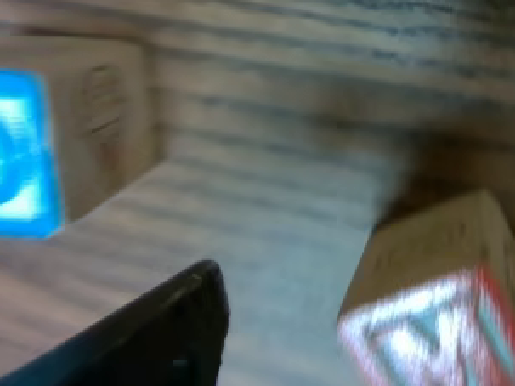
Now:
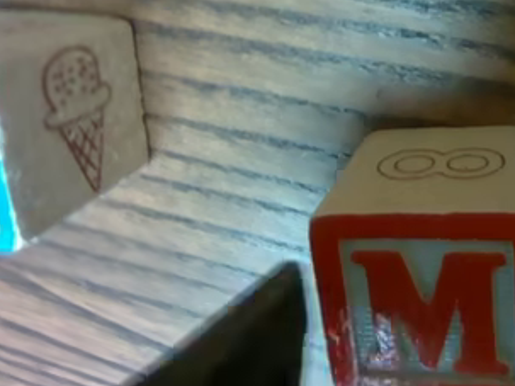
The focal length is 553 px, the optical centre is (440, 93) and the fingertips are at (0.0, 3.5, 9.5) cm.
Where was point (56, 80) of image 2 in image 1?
[87, 95]
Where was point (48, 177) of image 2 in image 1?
[79, 176]
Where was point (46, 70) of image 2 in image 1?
[81, 87]
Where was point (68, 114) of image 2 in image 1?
[95, 124]
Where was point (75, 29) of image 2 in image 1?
[101, 52]
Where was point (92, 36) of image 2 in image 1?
[114, 58]
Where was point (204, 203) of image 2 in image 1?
[205, 201]
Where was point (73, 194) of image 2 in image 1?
[97, 192]
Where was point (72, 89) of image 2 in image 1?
[98, 102]
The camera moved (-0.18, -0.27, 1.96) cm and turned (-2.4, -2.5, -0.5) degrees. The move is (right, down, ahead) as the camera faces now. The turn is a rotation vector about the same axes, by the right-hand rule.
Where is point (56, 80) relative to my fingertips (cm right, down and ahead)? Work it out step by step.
In image 1: (87, 95)
Lens distortion: small
Corrected for the turn = (87, 95) rotated by (2.4, 2.5, 0.5) degrees = (120, 69)
Parallax in x = 120 - 56 = 64 px
Pixels from centre = 120 - 440 = -320 px
Depth = (focal length × move right - pixels from centre × move ahead) / parallax = (553 × (-0.18) - (-320) × 1.96) / 64 = (-99.54 - (-627.2)) / 64 = 527.66 / 64 = 8.2 cm
Right of the camera = (x - centre x) × depth / focal length = (56 - 440) × 8.2 / 553 = -5.7 cm
Down from the camera = (y - centre y) × depth / focal length = (80 - 93) × 8.2 / 553 = -0.2 cm
From the fingertips = (right, down, depth) - fingertips = (-5.7, -0.2, 8.2) - (0.0, 3.5, 9.5) = (-5.7, -3.7, -1.3) cm
Between the fingers? no
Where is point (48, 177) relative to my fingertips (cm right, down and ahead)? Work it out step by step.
In image 1: (79, 176)
Lens distortion: small
Corrected for the turn = (79, 176) rotated by (2.4, 2.5, 0.5) degrees = (114, 148)
Parallax in x = 114 - 48 = 66 px
Pixels from centre = 114 - 440 = -326 px
Depth = (focal length × move right - pixels from centre × move ahead) / parallax = (553 × (-0.18) - (-326) × 1.96) / 66 = (-99.54 - (-638.96)) / 66 = 539.42 / 66 = 8.2 cm
Right of the camera = (x - centre x) × depth / focal length = (48 - 440) × 8.2 / 553 = -5.8 cm
Down from the camera = (y - centre y) × depth / focal length = (177 - 93) × 8.2 / 553 = 1.2 cm
From the fingertips = (right, down, depth) - fingertips = (-5.8, 1.2, 8.2) - (0.0, 3.5, 9.5) = (-5.8, -2.3, -1.3) cm
Between the fingers? no
